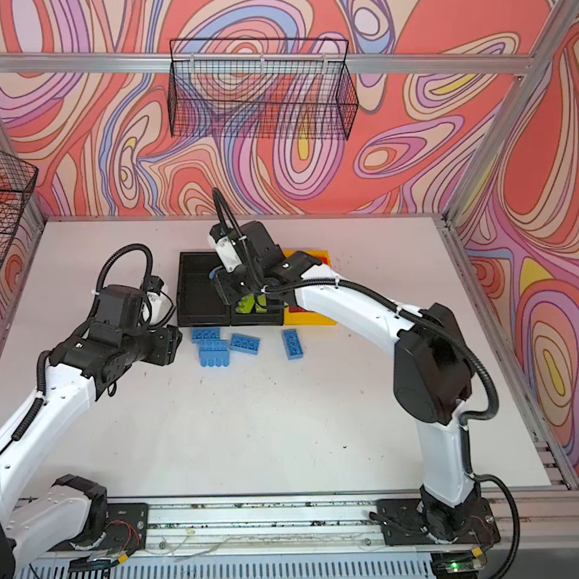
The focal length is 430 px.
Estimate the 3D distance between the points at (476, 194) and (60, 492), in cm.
119.7
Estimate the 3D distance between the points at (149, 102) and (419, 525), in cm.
101.5
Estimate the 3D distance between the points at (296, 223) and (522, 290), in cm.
58.4
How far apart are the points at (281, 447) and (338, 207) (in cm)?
71.9
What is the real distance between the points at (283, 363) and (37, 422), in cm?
58.1
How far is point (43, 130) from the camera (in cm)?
106.5
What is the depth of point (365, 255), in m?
1.163
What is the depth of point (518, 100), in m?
0.988
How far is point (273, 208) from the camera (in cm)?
127.9
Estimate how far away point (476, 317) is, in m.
1.043
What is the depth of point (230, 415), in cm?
88.2
